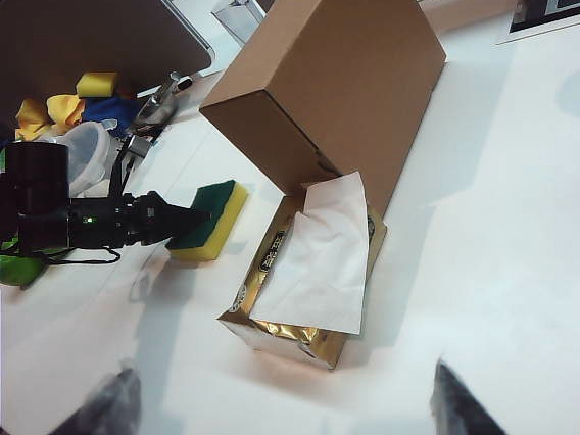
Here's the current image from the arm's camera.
Question: How much does the wrist need to advance for the fingertips to be even with the tissue pack at x=306, y=283? Round it. Tell me briefly.
Answer: The axial distance from the jaws to the tissue pack at x=306, y=283 is 20 cm.

